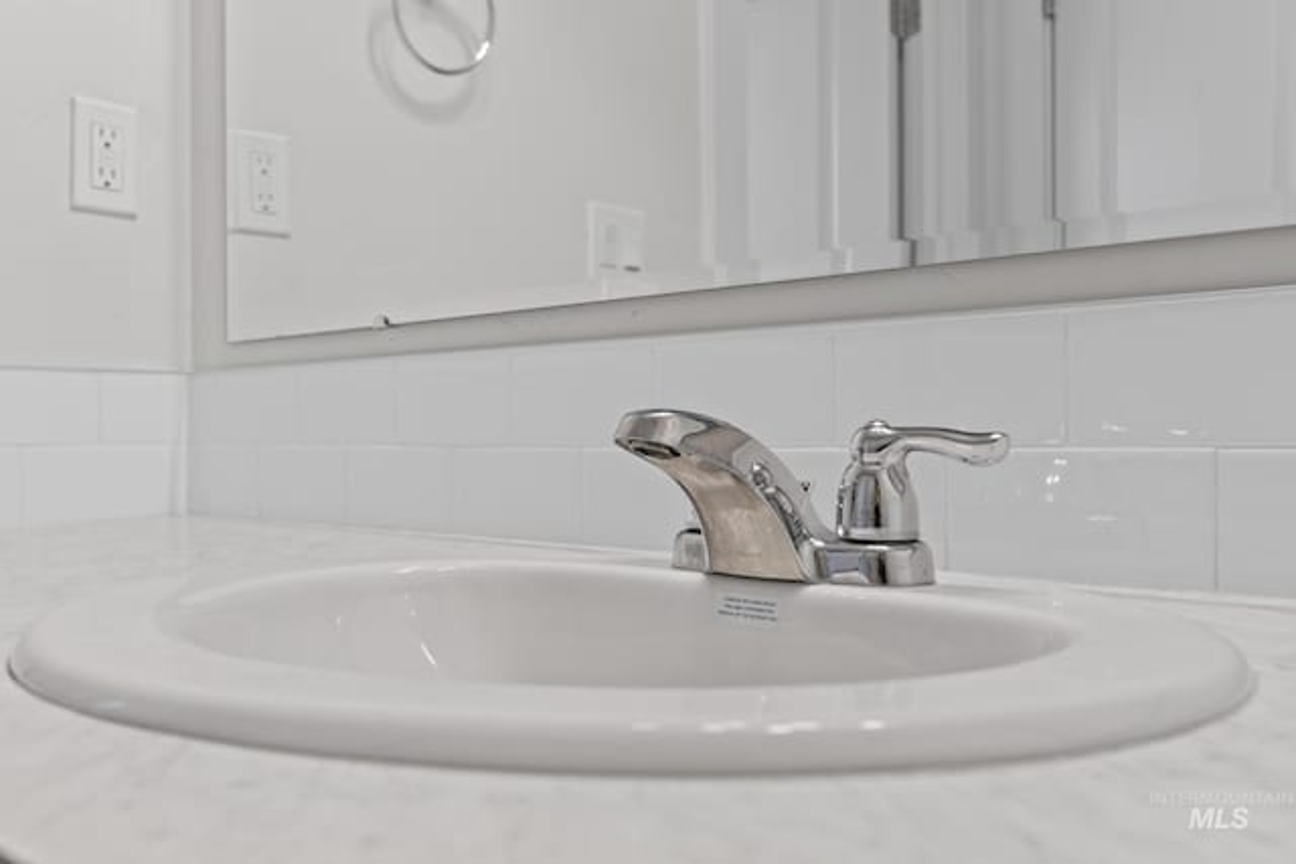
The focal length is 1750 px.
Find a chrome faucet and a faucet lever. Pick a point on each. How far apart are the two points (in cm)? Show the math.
Chrome faucet: pixel (782, 508), depth: about 88.2 cm
Faucet lever: pixel (892, 482), depth: about 87.9 cm
Difference across the image: about 5.6 cm
Depth difference = 88.2 - 87.9 = 0.3 cm
Straight-line distance = sqrt(difference across the image^2 + depth difference^2) = sqrt(5.6^2 + 0.3^2) = 5.6 cm
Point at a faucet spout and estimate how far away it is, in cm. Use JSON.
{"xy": [732, 494], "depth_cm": 88.8}
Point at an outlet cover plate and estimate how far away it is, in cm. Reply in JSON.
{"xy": [104, 158], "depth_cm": 144.7}
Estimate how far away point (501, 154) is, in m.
1.241
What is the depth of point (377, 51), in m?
1.352
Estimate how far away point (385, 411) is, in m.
1.307
